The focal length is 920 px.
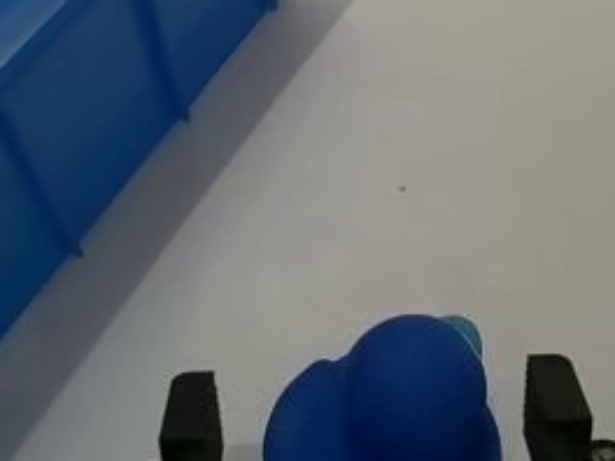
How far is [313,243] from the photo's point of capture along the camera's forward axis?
0.22 m

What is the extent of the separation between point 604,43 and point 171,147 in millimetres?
126

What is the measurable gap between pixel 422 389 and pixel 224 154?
0.350ft

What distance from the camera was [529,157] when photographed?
236 millimetres

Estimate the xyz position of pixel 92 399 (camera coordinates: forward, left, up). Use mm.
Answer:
(204, 46, -36)

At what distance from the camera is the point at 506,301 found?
0.21 metres

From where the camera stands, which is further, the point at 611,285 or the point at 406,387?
the point at 611,285

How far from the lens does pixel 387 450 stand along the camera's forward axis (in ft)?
0.52

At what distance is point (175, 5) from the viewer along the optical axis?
0.22m

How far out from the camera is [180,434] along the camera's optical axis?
0.16 meters

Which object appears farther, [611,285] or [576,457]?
[611,285]

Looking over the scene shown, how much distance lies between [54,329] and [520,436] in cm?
10.6

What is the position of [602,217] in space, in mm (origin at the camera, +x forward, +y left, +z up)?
(224, -73, 3)

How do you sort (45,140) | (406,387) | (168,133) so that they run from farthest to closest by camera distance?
(168,133) → (45,140) → (406,387)

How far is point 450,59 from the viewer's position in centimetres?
25.6

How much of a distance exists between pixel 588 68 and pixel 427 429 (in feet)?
0.46

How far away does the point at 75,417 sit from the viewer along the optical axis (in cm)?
20.2

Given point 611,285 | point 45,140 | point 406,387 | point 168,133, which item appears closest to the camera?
point 406,387

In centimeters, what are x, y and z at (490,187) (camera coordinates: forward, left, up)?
(23.1, -4.6, 1.1)

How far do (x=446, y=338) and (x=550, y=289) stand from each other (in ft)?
0.21

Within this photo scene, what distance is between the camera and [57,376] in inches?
8.16

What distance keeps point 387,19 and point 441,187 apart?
6.2 cm
